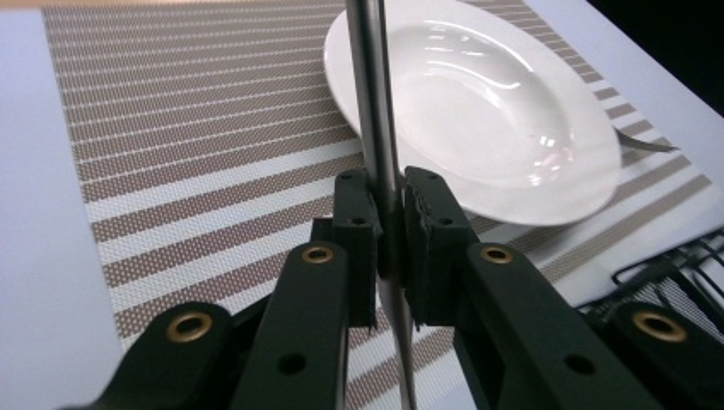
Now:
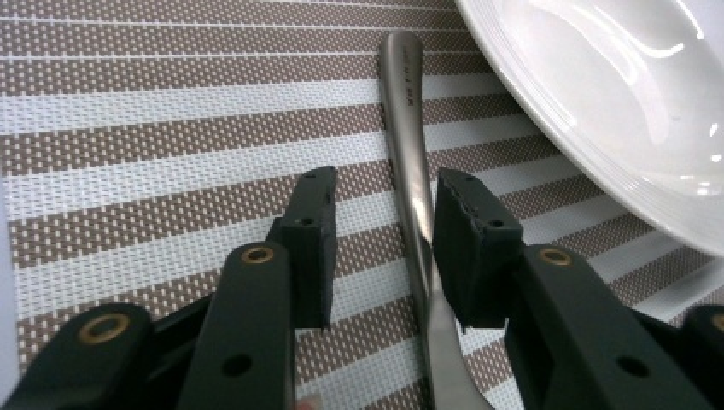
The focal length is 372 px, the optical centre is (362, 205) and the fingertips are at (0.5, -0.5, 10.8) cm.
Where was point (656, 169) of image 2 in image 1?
[507, 176]
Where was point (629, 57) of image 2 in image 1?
[487, 96]
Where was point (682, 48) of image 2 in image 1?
[519, 85]
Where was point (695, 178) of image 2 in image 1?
[534, 176]
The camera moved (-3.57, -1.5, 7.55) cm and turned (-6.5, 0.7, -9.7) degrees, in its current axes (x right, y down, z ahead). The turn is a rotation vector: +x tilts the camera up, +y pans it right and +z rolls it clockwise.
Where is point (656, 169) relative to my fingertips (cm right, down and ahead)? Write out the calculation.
Match in image 1: (507, 176)
Lens distortion: small
Without the rotation = (507, 176) rotated by (6.5, -0.7, 9.7) degrees = (510, 158)
Parallax in x = 510 - 656 = -146 px
Pixels from centre = 510 - 362 = 148 px
Depth = (focal length · move right - pixels from centre · move ahead) / parallax = (372 · (-3.57) - 148 · 7.55) / (-146) = (-1328.04 - 1117.4) / (-146) = -2445.44 / (-146) = 16.7 cm
Right of the camera ≈ 13.4 cm
Down from the camera ≈ -1.6 cm
Offset = (right, down, depth) - fingertips = (13.4, -1.6, 16.7) - (0.5, -0.5, 10.8) = (12.9, -1.1, 5.9) cm
If I closed now, would that point be between the fingertips? no
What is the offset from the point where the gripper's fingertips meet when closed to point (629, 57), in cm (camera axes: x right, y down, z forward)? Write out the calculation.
Match in image 1: (487, 96)
Lens distortion: small
Without the rotation = (487, 96) rotated by (6.5, -0.7, 9.7) degrees = (507, 73)
Parallax in x = 507 - 629 = -122 px
Pixels from centre = 507 - 362 = 145 px
Depth = (focal length · move right - pixels from centre · move ahead) / parallax = (372 · (-3.57) - 145 · 7.55) / (-122) = (-1328.04 - 1094.75) / (-122) = -2422.79 / (-122) = 19.9 cm
Right of the camera ≈ 14.5 cm
Down from the camera ≈ -8.0 cm
Offset = (right, down, depth) - fingertips = (14.5, -8.0, 19.9) - (0.5, -0.5, 10.8) = (14.0, -7.5, 9.1) cm
If I closed now, would that point be between the fingertips? no
